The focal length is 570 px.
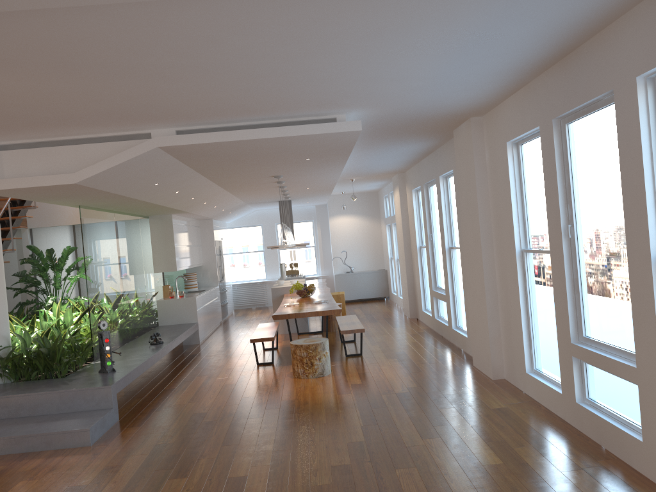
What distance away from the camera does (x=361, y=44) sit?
3332 mm

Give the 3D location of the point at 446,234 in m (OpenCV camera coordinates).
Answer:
(1.64, -0.16, 7.88)

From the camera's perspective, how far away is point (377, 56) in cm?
357

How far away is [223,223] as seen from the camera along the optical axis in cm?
1379

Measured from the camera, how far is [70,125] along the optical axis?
183 inches

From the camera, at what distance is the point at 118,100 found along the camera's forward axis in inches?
160

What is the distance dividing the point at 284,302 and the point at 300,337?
1.22m

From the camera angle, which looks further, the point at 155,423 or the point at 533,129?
the point at 155,423

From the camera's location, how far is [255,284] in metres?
14.9

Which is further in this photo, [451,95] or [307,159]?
[307,159]

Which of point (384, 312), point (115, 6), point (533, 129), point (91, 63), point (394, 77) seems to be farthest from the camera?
point (384, 312)

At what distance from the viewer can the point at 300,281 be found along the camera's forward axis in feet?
36.4

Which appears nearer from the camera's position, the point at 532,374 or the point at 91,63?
the point at 91,63

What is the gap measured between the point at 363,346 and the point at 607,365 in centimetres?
472

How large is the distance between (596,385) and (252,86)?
326 cm

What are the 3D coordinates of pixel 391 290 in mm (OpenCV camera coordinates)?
(1525, 1065, 13592)

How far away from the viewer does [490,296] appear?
230 inches

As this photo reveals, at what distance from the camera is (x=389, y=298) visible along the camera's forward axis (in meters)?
14.2

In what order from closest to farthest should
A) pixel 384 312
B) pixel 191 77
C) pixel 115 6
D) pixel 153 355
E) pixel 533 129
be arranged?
pixel 115 6, pixel 191 77, pixel 533 129, pixel 153 355, pixel 384 312

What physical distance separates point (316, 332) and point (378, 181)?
3.64 m

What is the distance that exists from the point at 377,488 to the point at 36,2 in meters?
3.18

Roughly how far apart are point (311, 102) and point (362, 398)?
2882 mm

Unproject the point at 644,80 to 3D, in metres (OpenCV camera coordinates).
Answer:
(1.76, -0.92, 3.16)
